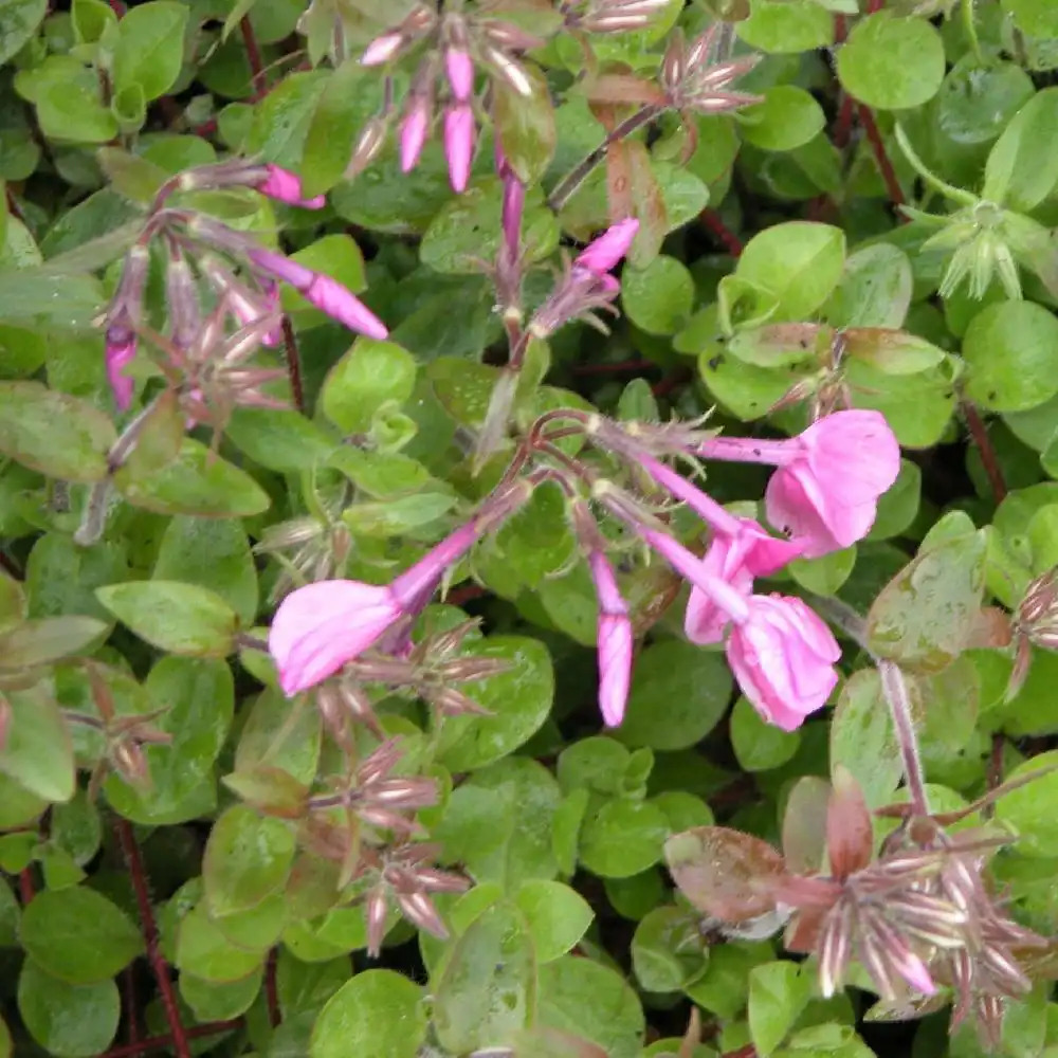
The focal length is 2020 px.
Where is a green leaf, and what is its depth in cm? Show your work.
Position in the image: (188, 746)
Endpoints: (154, 822), (205, 659)
Span in pixels = sqrt((205 - 154)^2 + (822 - 659)^2) = 171 px
Real span ≈ 2.0 cm
Depth = focal length * real span / span in pixels = 2020 * 2.0 / 171 = 23.6 cm
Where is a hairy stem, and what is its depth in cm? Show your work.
Position in the image: (905, 732)
Endpoints: (888, 661), (924, 815)
Span in pixels = sqrt((924 - 888)^2 + (815 - 661)^2) = 158 px
Real span ≈ 1.8 cm
Depth = focal length * real span / span in pixels = 2020 * 1.8 / 158 = 23.0 cm
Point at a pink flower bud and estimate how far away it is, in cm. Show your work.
Position in the image: (612, 642)
Endpoints: (601, 551), (616, 725)
Span in pixels = sqrt((616 - 601)^2 + (725 - 551)^2) = 175 px
Real span ≈ 1.8 cm
Depth = focal length * real span / span in pixels = 2020 * 1.8 / 175 = 20.8 cm
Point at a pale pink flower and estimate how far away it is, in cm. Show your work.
Position in the image: (823, 477)
Endpoints: (700, 454), (899, 471)
Span in pixels = sqrt((899 - 700)^2 + (471 - 454)^2) = 200 px
Real span ≈ 2.2 cm
Depth = focal length * real span / span in pixels = 2020 * 2.2 / 200 = 22.2 cm
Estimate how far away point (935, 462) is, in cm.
30.2
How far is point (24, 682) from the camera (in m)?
0.21
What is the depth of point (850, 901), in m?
0.21
